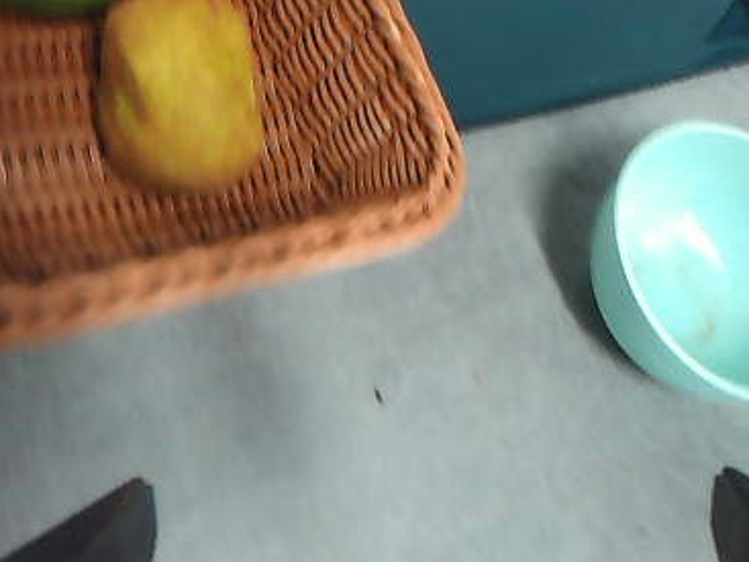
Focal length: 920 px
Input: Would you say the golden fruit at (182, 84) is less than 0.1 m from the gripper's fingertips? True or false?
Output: False
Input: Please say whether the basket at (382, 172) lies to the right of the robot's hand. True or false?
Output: False
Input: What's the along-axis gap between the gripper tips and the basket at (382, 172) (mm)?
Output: 233 mm
